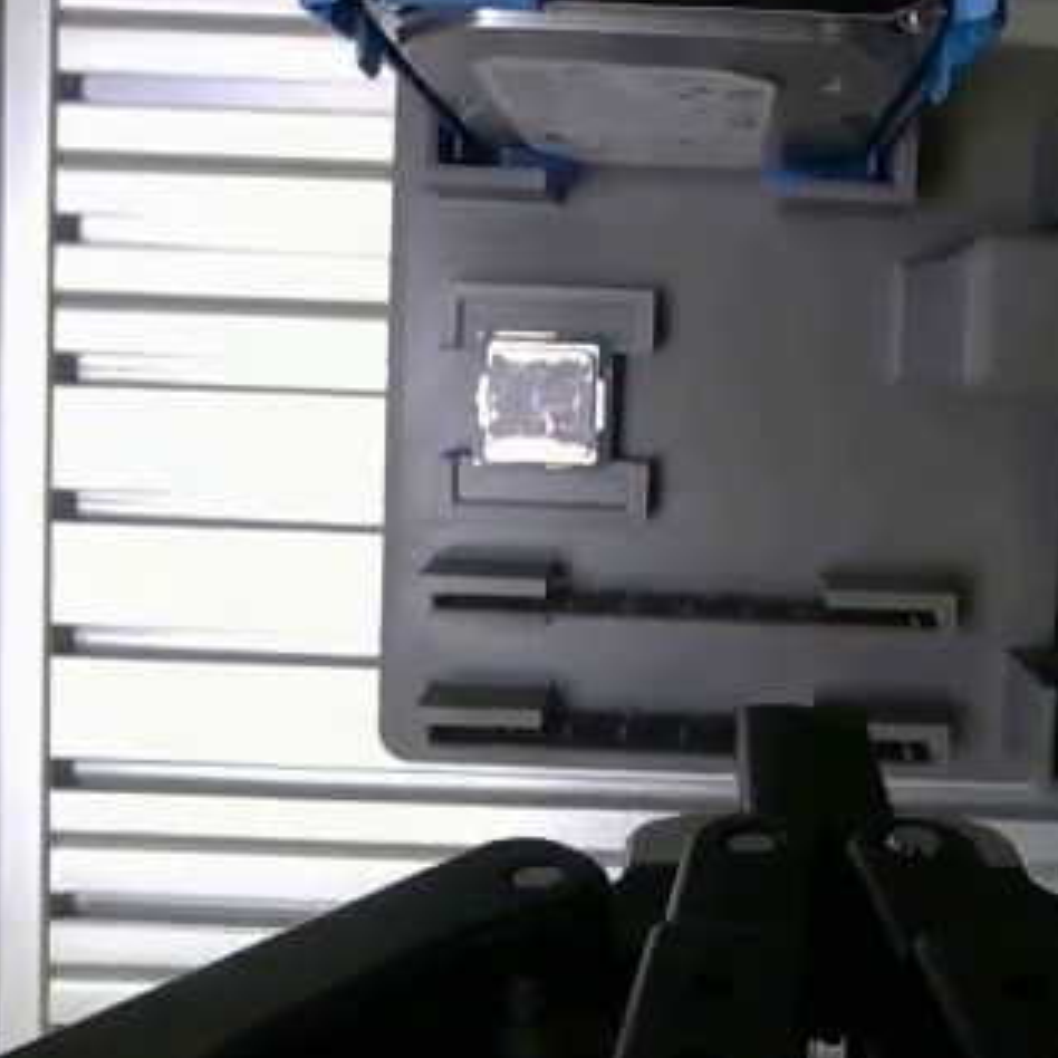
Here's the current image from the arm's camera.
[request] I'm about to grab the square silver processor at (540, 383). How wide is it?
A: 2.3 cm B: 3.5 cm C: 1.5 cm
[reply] B
